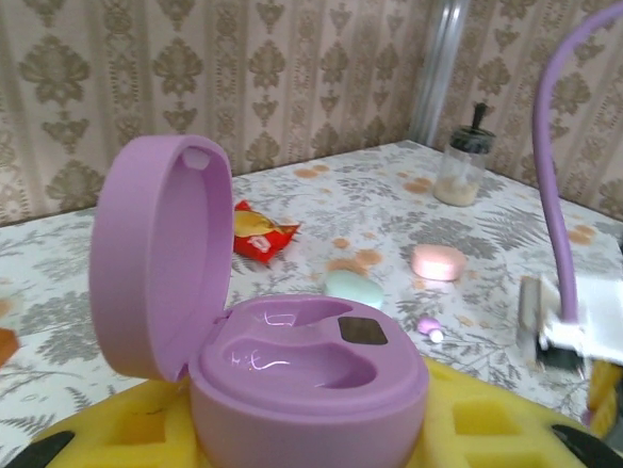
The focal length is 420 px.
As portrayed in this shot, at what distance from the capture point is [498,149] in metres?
0.836

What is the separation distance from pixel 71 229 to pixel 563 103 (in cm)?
79.4

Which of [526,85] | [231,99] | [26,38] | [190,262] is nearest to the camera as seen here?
[190,262]

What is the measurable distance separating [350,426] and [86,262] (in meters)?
0.433

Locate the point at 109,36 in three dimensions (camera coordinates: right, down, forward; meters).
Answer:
(-0.228, -0.222, 0.456)

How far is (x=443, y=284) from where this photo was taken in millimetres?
459

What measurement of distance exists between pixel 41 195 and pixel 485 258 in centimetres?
54.1

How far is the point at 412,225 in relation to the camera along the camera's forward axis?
57.0 centimetres

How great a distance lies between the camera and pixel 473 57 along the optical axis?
2.695 feet

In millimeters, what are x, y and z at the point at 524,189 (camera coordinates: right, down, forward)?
(377, -79, 737)

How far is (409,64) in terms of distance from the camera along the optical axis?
0.833 meters

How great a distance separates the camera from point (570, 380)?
14.04 inches

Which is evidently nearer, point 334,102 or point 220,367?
point 220,367

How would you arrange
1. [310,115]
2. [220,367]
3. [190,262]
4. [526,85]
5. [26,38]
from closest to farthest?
1. [220,367]
2. [190,262]
3. [26,38]
4. [310,115]
5. [526,85]

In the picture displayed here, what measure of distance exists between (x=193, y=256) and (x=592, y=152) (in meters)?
0.819

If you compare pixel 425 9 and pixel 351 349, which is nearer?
pixel 351 349

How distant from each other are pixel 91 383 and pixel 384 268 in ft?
1.010

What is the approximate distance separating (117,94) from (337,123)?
0.396 metres

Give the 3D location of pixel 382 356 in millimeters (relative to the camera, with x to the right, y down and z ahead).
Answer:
(12, 20, 68)

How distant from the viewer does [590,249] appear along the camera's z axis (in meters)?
0.568

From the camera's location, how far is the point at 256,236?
0.451 meters

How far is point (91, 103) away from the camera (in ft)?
1.554

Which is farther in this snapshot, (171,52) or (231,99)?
(231,99)
